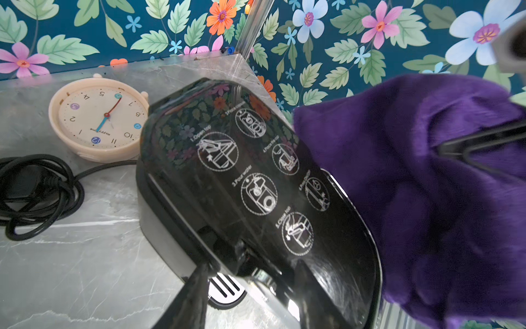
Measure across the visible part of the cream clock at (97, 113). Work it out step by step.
Real span ≈ 12.7 cm
Endpoints: (87, 159), (105, 78)
Span in pixels = √((105 - 87)² + (159 - 78)²) = 83 px
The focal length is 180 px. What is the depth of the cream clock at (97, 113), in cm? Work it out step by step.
Distance from the camera = focal length · real span / span in pixels = 180 · 12.7 / 83 = 27.5 cm
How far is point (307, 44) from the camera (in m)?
0.459
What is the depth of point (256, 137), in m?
0.125
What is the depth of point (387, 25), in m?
0.349
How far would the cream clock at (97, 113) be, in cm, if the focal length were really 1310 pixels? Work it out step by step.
Distance from the camera = focal length · real span / span in pixels = 1310 · 12.7 / 83 = 200.4 cm
